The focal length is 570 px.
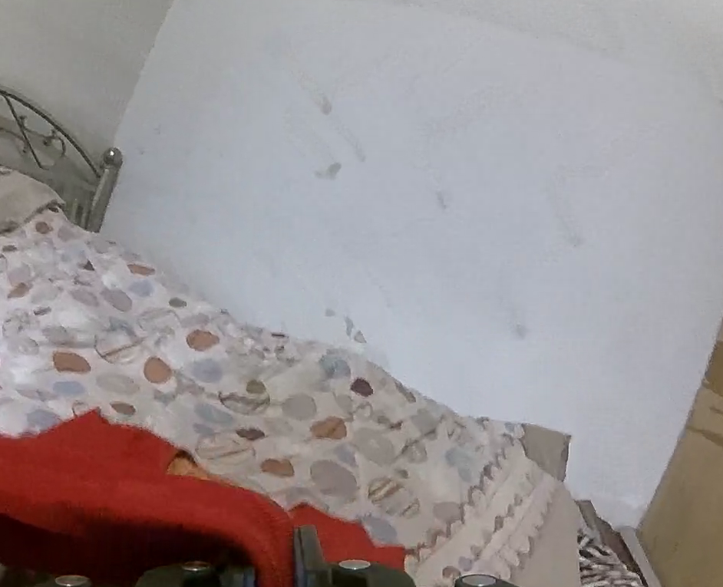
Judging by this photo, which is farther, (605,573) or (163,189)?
(163,189)

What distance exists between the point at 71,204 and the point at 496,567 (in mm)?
2008

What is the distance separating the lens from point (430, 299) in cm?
180.4

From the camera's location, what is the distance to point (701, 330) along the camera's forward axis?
5.106 ft

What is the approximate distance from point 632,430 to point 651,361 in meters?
0.216

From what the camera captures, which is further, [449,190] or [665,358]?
[449,190]

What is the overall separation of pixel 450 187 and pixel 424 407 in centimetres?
93.8

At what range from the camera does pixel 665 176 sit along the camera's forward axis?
5.352 feet

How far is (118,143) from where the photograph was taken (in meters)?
2.181

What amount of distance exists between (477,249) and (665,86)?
0.897 m

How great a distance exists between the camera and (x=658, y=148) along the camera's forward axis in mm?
1645

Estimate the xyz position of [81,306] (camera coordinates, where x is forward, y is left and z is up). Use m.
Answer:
(0.929, 0.489, -0.010)

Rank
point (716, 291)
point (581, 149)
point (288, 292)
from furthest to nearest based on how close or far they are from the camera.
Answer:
point (288, 292)
point (581, 149)
point (716, 291)

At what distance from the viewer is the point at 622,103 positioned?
168.6 centimetres

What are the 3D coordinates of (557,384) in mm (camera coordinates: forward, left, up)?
(1670, -604, -254)

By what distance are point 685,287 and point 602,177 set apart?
1.381 ft

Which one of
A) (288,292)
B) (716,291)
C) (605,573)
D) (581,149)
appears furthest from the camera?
(288,292)

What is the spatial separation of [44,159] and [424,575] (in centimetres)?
191.8

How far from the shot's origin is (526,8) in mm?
1796

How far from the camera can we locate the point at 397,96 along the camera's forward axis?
6.197ft

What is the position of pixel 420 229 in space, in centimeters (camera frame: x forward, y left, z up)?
(183.2, -19.2, 20.6)

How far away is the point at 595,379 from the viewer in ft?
5.378

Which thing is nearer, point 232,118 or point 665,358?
point 665,358
